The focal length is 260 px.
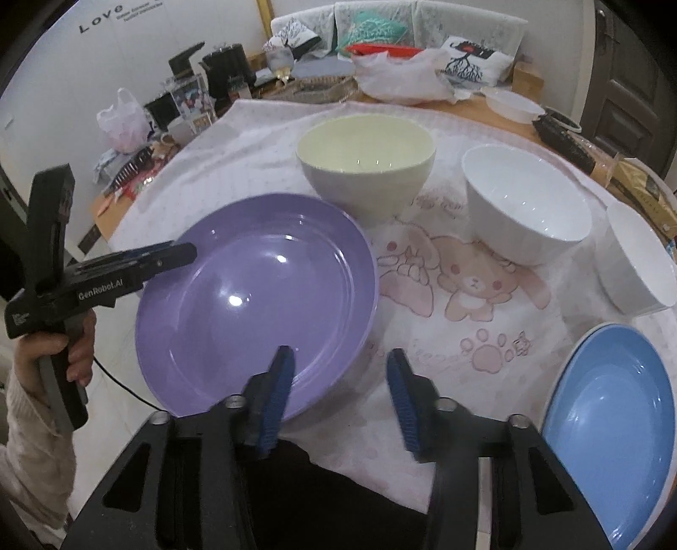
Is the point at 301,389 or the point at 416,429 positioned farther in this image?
the point at 301,389

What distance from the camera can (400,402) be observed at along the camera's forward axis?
0.293ft

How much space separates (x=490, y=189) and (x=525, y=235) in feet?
0.287

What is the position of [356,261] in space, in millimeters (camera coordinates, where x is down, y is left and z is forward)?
(-18, -13, 177)

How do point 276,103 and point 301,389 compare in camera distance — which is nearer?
point 301,389

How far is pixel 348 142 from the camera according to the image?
232 mm

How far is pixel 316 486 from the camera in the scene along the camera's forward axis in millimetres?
120

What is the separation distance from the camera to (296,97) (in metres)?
0.372

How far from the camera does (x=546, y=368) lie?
133mm

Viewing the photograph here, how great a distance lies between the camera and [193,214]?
275mm

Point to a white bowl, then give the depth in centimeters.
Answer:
(524,202), 19.2 centimeters

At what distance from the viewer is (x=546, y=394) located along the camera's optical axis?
123mm

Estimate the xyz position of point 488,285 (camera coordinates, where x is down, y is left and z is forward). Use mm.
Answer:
(-2, -115, 175)

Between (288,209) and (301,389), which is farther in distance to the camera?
(288,209)

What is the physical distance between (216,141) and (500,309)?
1.581 feet

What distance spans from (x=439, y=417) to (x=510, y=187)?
0.736 ft

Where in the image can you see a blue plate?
(612, 422)

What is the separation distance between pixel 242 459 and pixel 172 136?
1.928ft

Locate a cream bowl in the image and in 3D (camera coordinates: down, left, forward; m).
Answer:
(366, 161), at (-0.129, -0.030, 0.242)

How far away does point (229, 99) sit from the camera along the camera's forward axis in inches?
18.93

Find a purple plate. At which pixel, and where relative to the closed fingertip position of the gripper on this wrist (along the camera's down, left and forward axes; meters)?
(258, 296), offset (-0.030, 0.061, 0.063)
